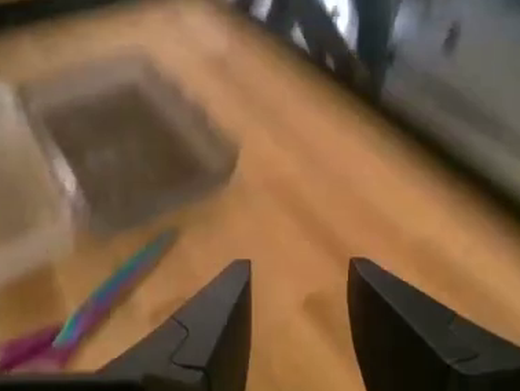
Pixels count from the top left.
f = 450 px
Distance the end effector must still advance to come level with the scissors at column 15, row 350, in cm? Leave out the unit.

12.2

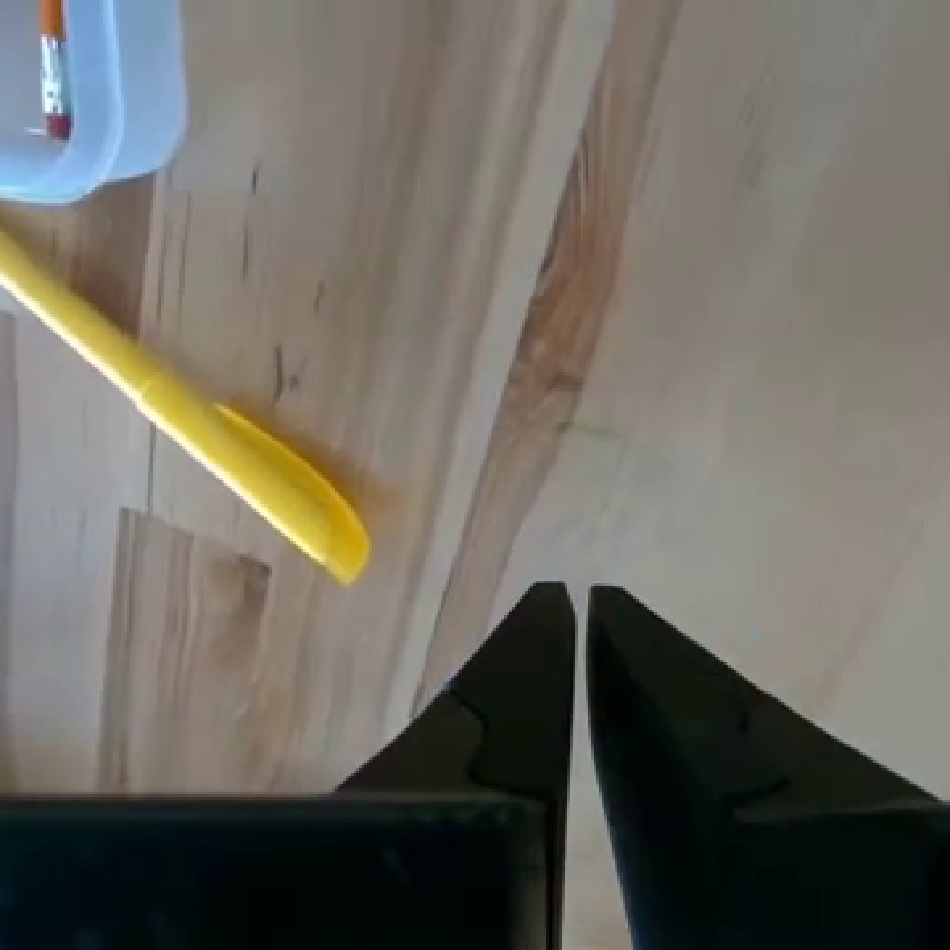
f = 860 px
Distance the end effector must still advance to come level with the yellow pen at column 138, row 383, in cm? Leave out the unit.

9.8

